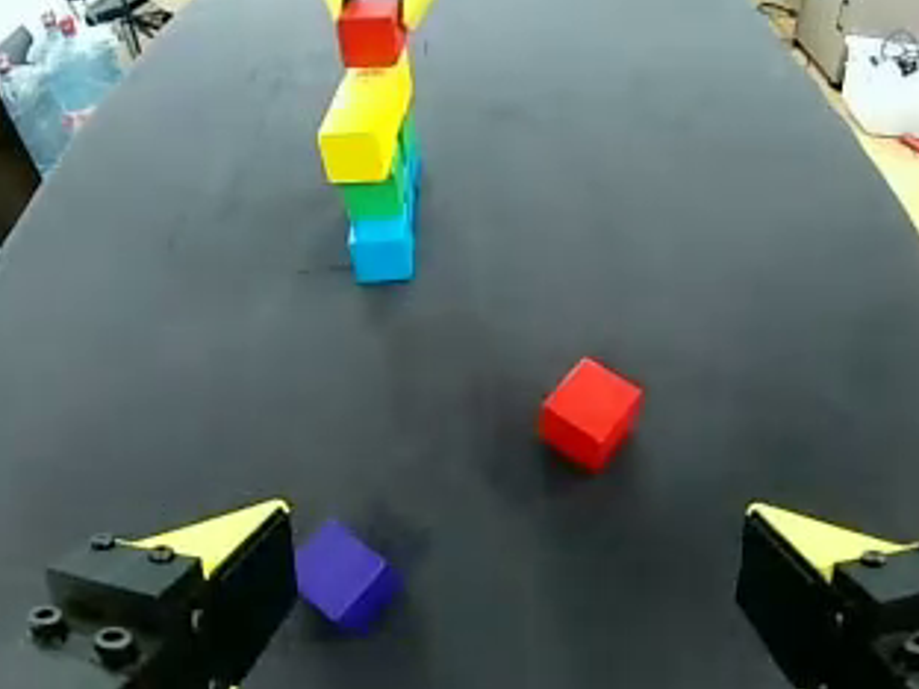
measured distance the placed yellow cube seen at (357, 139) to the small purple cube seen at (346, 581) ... 20 centimeters
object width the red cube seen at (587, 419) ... 3 centimeters
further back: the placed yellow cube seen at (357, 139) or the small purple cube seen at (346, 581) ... the placed yellow cube
